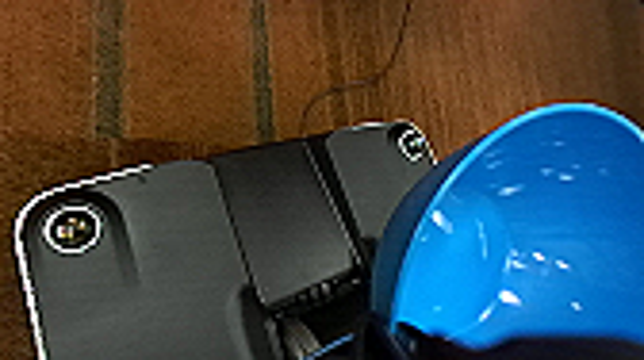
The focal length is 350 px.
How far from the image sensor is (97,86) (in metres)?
0.675

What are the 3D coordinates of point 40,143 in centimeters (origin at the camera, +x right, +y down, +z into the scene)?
(-49.9, -6.6, 61.6)

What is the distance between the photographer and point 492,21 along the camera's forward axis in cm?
141.5

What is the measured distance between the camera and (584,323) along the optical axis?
0.587 feet

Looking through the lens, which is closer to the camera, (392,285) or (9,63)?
(392,285)

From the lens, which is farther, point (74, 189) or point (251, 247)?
point (251, 247)

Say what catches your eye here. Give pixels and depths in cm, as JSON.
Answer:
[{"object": "blue bowl", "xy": [530, 235], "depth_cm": 19.2}]

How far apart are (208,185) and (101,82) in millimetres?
399

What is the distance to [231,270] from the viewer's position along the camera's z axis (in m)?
0.451

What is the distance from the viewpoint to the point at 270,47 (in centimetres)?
88.3

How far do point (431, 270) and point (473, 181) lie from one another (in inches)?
1.98

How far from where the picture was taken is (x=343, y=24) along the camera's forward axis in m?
1.015

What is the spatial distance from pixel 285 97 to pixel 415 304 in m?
0.767

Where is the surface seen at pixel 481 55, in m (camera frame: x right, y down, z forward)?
(0.609, -0.479, 1.331)

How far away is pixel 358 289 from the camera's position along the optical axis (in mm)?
480

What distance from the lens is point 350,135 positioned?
1.990ft

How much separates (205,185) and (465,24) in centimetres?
125.4

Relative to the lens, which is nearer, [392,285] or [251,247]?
[392,285]
